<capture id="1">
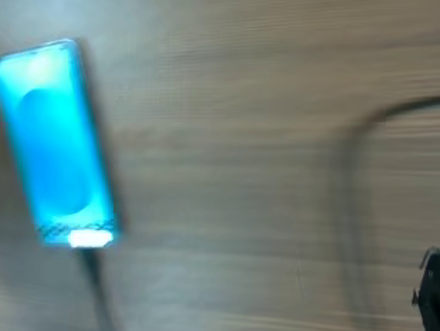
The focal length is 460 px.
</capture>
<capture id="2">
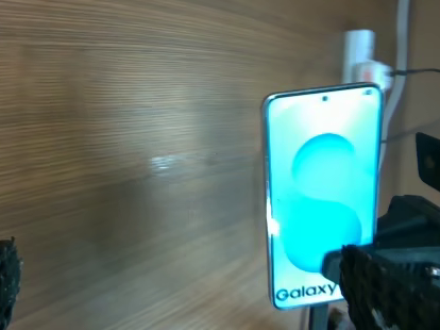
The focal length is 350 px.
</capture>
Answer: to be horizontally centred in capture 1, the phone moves right.
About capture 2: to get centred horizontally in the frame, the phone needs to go left.
